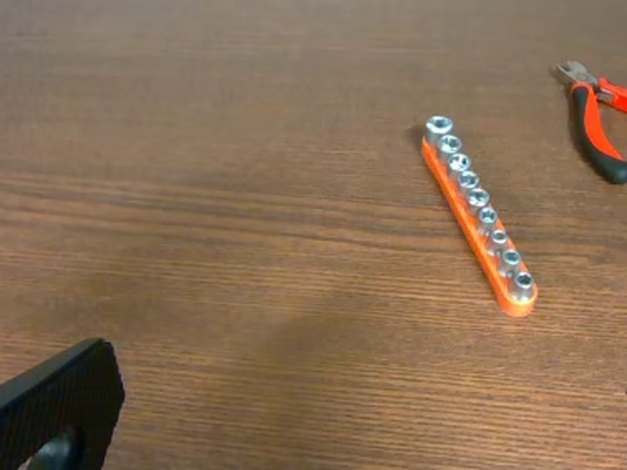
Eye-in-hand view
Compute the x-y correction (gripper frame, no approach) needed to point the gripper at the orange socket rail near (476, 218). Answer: Right: 5.2cm, down: 6.3cm
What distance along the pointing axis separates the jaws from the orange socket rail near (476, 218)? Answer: 16.4cm
